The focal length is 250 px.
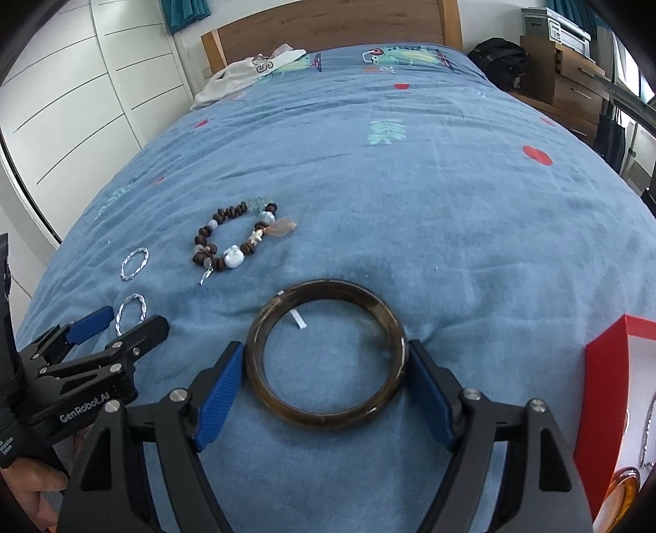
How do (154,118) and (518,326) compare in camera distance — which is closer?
(518,326)

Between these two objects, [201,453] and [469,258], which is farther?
[469,258]

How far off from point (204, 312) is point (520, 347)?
0.18 metres

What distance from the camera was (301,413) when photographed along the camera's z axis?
0.09 metres

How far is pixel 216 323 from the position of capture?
13.6 centimetres

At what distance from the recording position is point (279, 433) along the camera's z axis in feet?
0.30

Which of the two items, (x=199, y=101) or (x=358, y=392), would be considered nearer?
(x=358, y=392)

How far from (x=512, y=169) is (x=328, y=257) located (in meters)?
0.21

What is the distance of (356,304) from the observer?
0.12m

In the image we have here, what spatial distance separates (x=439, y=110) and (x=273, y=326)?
397mm

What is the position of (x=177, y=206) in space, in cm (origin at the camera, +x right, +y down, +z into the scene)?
(-16.2, -7.7, 23.7)

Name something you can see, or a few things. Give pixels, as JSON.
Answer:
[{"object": "dark brown bangle", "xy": [328, 418]}, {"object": "red box", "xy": [602, 369]}]

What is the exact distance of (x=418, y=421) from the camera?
0.09m

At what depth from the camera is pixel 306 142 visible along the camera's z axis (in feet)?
0.88

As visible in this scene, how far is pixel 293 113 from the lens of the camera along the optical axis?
1.208ft

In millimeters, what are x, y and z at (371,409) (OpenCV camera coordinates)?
(19, 53, 88)

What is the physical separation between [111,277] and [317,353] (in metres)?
0.24

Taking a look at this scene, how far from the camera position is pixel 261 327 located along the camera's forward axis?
0.12 metres
